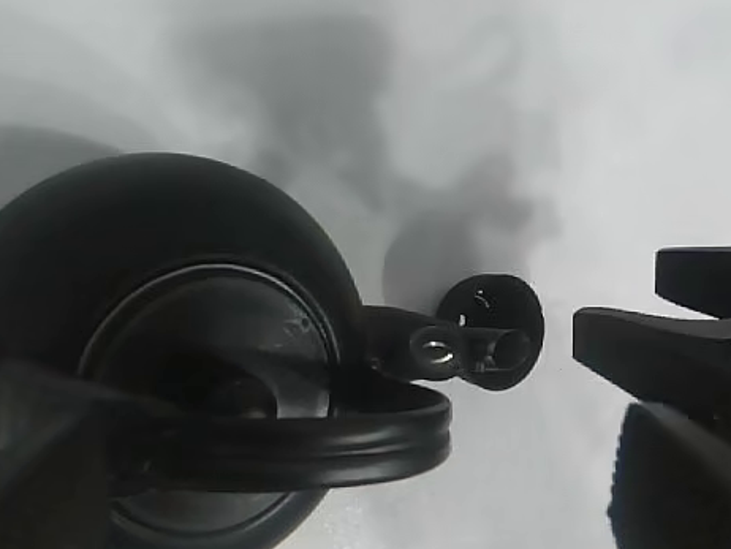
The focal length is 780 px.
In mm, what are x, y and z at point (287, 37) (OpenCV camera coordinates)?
(-32, -98, 319)

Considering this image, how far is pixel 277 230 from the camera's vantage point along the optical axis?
0.708 feet

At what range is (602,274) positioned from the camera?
0.418m

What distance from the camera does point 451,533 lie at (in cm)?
37.6

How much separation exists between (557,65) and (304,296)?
0.243 meters

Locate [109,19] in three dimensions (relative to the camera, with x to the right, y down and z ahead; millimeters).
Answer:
(-93, -93, 283)

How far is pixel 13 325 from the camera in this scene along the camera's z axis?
0.628 ft

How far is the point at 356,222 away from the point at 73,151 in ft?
0.393

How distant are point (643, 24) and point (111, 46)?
0.942 ft

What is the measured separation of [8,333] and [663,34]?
14.99 inches

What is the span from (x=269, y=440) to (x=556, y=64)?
0.302 meters

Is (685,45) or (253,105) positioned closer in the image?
(253,105)

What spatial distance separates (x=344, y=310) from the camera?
0.224m

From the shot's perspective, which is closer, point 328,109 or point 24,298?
point 24,298

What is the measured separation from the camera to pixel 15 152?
269mm

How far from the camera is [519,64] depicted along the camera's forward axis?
0.383 metres

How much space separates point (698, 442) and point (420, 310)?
0.836 ft

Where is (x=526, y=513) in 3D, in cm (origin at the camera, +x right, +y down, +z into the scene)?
(8.1, 12.1, 40.0)

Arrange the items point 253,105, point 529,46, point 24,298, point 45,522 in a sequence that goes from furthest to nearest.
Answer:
1. point 529,46
2. point 253,105
3. point 24,298
4. point 45,522

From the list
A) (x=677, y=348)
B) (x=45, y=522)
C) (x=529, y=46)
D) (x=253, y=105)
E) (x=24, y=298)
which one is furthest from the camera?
(x=529, y=46)

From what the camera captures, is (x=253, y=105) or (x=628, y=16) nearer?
(x=253, y=105)

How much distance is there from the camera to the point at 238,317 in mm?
202

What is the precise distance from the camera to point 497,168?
1.244 ft
